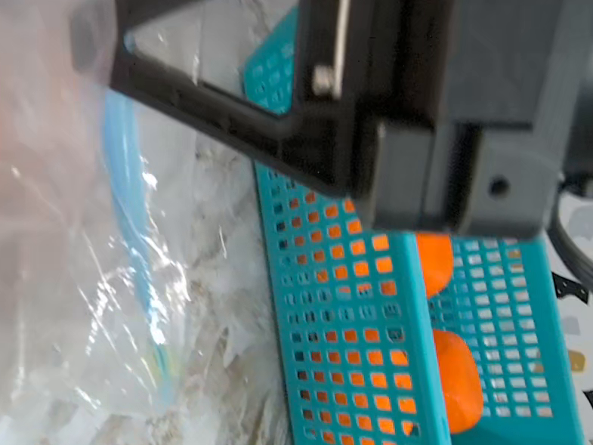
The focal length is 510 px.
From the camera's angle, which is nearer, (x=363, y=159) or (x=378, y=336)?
(x=363, y=159)

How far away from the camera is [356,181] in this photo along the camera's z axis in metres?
0.121

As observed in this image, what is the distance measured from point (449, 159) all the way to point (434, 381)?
6.95 inches

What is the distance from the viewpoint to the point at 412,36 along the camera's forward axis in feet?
0.352

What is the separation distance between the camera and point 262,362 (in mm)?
313

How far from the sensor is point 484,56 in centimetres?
9.7

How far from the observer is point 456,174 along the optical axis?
10.6cm

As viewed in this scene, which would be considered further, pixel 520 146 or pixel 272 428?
pixel 272 428

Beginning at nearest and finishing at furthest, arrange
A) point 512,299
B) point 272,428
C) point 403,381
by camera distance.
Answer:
point 403,381 < point 272,428 < point 512,299

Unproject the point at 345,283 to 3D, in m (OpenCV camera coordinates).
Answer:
(0.023, 0.032, 0.289)

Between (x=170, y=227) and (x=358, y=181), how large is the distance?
170mm

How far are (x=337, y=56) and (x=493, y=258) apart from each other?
39.9cm

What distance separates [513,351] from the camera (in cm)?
47.0

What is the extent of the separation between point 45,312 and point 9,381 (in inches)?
1.19

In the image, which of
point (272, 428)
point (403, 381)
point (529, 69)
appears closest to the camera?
point (529, 69)

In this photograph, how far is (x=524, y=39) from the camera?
97 millimetres

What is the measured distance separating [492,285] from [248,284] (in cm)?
25.1

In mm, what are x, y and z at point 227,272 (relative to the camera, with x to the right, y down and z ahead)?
(-43, 28, 301)

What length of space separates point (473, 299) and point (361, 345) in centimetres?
23.3

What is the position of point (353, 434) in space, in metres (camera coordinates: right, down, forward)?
(0.028, 0.107, 0.287)

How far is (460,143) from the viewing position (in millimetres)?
104

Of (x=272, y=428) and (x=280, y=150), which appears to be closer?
(x=280, y=150)

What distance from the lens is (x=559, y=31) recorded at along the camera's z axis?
0.321 feet
